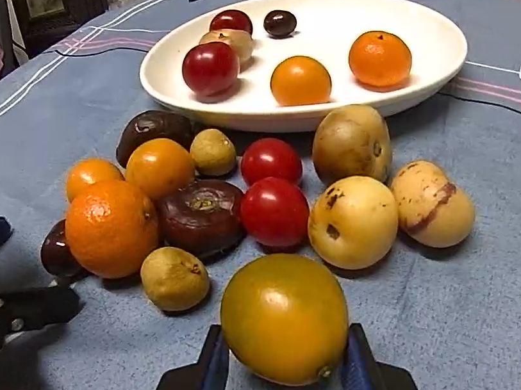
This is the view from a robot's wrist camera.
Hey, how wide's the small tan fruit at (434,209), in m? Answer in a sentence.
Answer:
The physical width of the small tan fruit at (434,209) comes out to 0.04 m.
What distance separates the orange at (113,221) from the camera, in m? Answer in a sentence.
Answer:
Seen from the camera, the orange at (113,221) lies at a depth of 0.15 m.
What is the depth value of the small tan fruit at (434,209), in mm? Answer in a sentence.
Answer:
From the viewpoint of this photo, the small tan fruit at (434,209) is 151 mm away.
